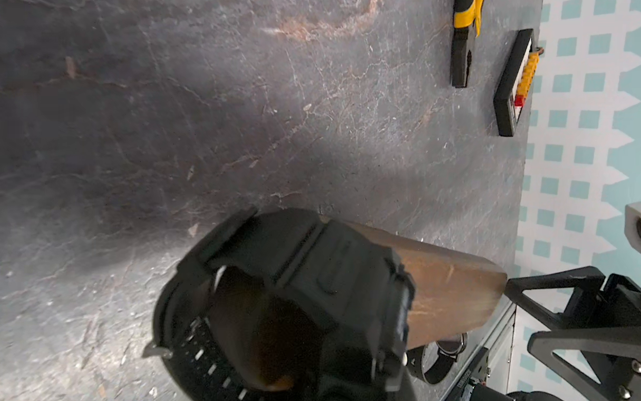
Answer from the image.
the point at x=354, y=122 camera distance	23.9 cm.
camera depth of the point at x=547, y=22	62.1 cm.
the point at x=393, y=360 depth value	8.2 cm.
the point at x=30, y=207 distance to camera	12.2 cm.
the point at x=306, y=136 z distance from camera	20.7 cm.
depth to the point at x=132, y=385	15.5 cm.
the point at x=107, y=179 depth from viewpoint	13.7 cm.
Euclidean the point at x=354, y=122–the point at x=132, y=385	17.9 cm.
